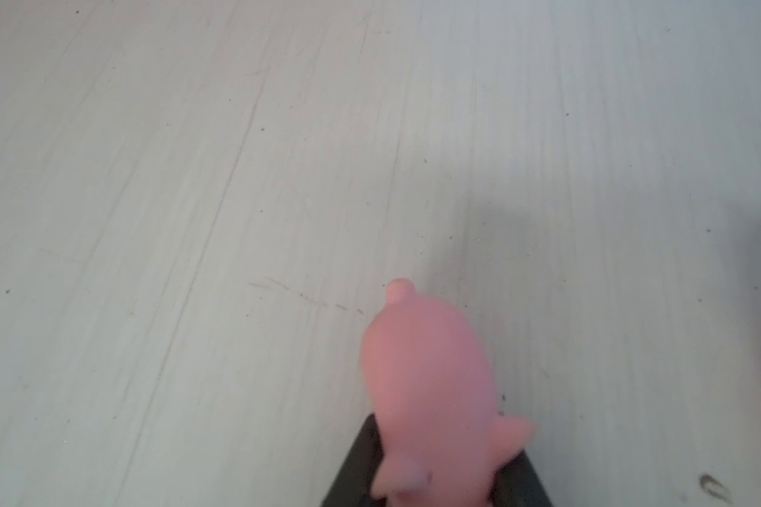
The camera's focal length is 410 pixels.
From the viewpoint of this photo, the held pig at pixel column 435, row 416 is 8 cm away.
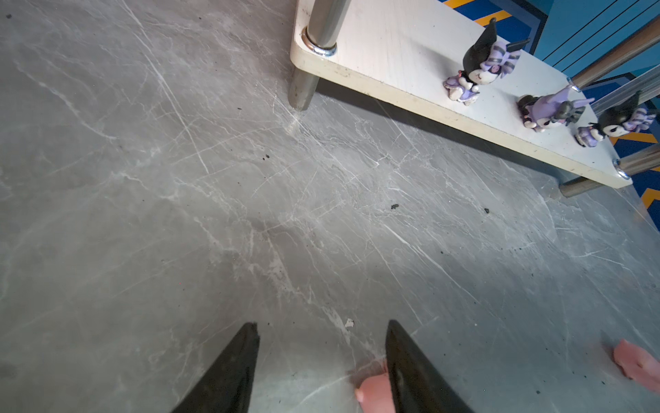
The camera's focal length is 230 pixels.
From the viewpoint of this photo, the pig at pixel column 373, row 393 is 15 cm away.
